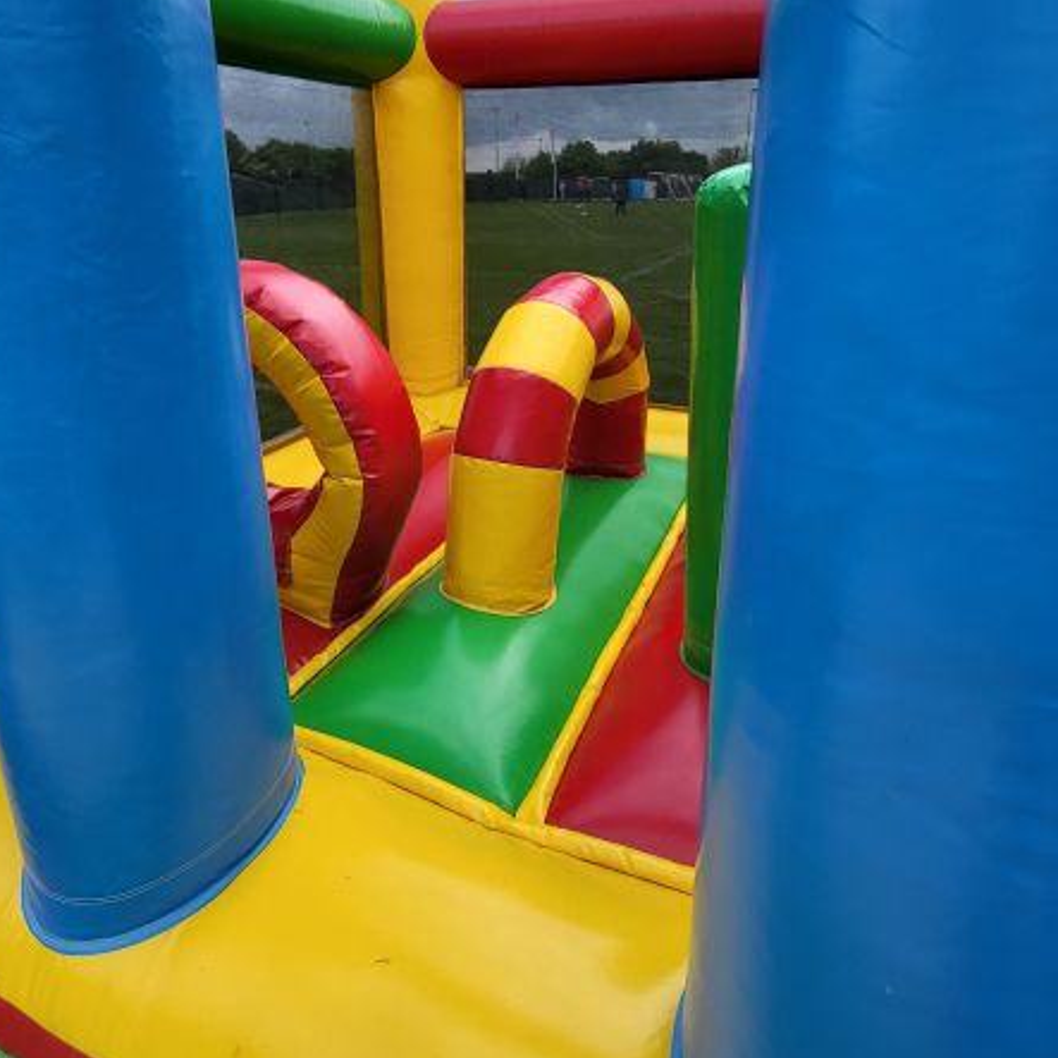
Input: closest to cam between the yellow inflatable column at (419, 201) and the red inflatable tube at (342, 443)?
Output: red inflatable tube
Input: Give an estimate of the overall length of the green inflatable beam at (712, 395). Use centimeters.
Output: 121.3
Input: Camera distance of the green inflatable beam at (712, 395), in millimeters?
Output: 2384
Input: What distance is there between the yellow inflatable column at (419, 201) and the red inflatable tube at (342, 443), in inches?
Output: 79.8
